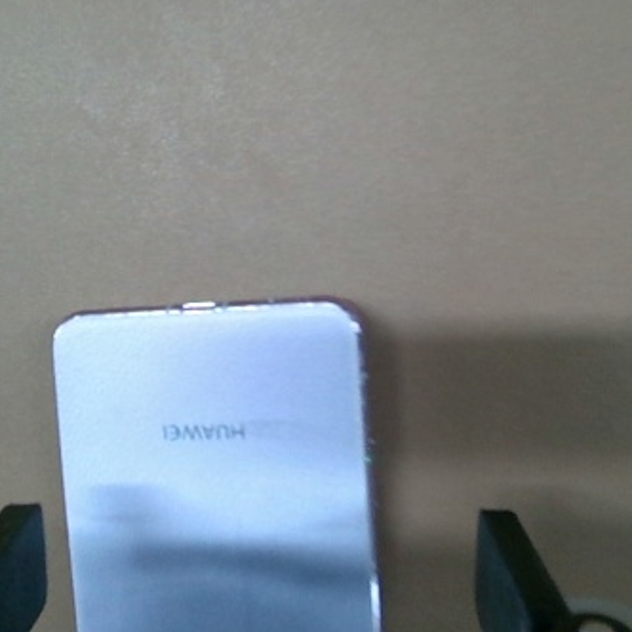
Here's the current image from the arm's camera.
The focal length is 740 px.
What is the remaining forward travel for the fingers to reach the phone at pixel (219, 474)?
0.6 inches
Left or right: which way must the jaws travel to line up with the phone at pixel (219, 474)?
left
